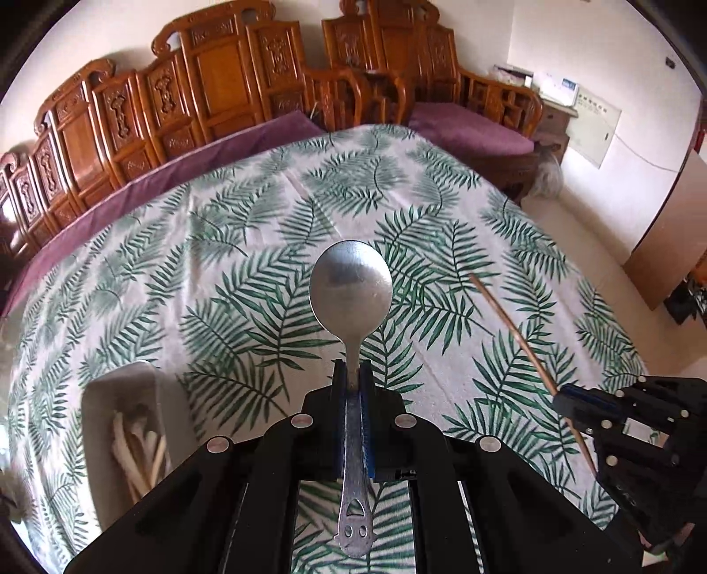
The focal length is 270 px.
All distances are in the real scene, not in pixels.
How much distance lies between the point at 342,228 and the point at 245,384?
0.721 feet

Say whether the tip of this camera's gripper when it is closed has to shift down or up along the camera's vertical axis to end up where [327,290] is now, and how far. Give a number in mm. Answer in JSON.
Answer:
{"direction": "up", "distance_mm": 40}

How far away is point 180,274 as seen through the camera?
308 mm

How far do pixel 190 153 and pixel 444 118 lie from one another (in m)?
1.00

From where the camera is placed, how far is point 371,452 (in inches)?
2.75

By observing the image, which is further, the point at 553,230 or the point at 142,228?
the point at 553,230

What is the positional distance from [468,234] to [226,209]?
1.185 feet

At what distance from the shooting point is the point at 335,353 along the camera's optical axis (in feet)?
0.81

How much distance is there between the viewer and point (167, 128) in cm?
74.5

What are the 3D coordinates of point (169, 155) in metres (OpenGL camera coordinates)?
(-0.768, 0.611, -0.827)

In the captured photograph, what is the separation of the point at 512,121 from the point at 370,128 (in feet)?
2.82

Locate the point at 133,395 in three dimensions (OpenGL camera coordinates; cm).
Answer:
(-23.2, -10.0, -20.5)

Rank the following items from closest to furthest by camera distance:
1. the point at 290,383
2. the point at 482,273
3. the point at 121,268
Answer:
the point at 290,383 → the point at 482,273 → the point at 121,268

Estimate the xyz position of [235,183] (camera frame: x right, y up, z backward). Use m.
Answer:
(-0.212, 0.211, -0.426)

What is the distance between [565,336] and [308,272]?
1.018 feet

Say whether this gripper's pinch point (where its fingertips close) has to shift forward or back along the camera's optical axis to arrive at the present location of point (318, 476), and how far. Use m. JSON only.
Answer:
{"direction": "back", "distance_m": 0.063}

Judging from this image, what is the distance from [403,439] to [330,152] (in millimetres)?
516

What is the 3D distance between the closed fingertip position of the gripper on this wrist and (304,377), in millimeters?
116

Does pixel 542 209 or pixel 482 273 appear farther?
pixel 542 209

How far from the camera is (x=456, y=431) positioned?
0.657 ft

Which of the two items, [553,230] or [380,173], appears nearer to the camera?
[380,173]

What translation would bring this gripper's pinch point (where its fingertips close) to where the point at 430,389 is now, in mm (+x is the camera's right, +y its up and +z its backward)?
(68, -43, -92)

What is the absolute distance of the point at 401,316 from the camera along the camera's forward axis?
0.27m

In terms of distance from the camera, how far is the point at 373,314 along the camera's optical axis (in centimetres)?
13.9

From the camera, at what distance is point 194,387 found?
22.5cm

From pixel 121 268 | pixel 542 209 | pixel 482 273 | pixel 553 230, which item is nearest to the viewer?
pixel 482 273

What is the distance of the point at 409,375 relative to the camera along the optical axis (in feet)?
0.76
